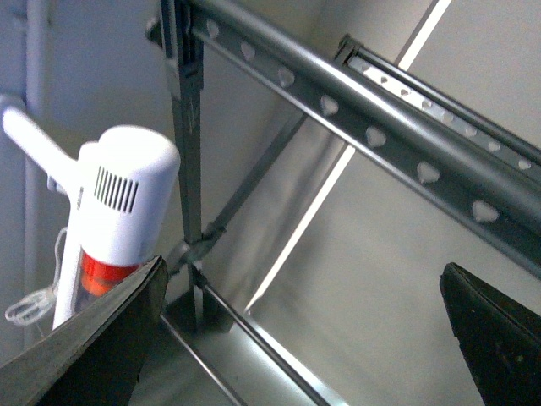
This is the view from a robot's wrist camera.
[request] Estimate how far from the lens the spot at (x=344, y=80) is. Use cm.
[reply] 29.0 centimeters
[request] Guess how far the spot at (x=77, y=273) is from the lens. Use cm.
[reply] 49.0 centimeters
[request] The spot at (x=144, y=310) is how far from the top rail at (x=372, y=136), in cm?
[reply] 26.9 centimeters
